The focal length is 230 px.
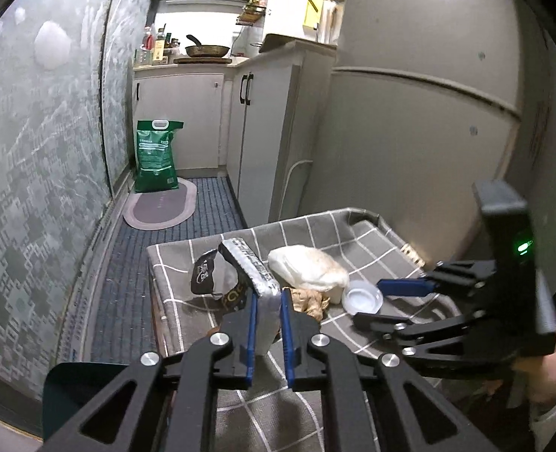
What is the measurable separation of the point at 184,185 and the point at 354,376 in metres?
1.417

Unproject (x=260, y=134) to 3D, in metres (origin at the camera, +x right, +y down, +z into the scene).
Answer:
(-0.055, -0.300, 0.713)

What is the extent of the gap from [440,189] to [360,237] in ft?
0.410

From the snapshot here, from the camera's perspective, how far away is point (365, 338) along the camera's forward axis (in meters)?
0.164

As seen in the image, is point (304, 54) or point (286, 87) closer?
point (304, 54)

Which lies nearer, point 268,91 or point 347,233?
point 347,233

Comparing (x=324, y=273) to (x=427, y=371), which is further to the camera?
(x=324, y=273)

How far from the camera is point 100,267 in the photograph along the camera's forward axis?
2.110ft

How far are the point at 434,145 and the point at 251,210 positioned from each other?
70.5 centimetres

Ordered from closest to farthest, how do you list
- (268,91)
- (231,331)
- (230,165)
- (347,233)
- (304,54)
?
1. (231,331)
2. (347,233)
3. (304,54)
4. (268,91)
5. (230,165)

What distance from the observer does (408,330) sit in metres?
0.129

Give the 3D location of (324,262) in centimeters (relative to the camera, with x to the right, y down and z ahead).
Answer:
(4.5, 3.5, 21.4)

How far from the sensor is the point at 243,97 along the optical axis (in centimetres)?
87.8

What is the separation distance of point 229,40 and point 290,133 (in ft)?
4.764

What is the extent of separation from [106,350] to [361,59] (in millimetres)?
929

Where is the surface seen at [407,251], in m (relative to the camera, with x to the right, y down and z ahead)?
(0.174, 0.032, 0.275)

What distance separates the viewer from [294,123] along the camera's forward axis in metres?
0.519

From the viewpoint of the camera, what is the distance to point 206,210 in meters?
1.115

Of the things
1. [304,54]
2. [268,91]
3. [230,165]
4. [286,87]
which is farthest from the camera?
[230,165]

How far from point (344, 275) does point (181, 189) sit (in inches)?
49.58

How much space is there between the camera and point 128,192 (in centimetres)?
106.6

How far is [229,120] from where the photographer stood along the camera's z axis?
4.129ft

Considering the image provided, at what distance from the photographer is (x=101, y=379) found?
23.0 centimetres
